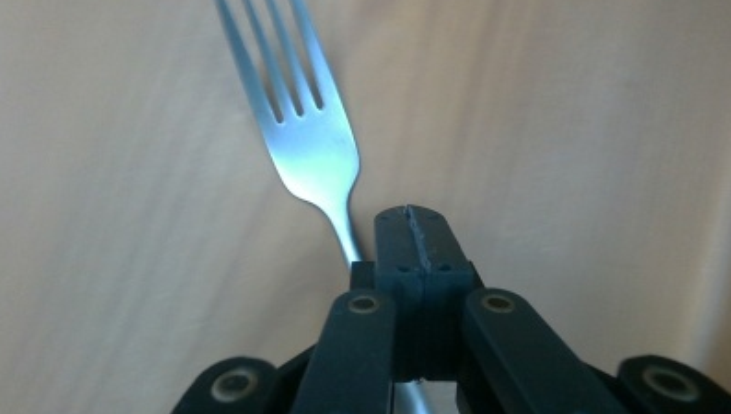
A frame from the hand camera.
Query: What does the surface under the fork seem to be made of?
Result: wood or a wood-look material
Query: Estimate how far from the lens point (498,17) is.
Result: ~122 millimeters.
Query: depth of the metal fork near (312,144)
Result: ~117 millimeters.
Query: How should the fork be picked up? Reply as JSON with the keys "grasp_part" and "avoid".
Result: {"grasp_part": "handle", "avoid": "tines"}
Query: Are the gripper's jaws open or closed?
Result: closed
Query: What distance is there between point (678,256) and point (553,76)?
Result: ~68 millimeters.
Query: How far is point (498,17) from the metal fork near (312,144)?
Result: ~69 millimeters.
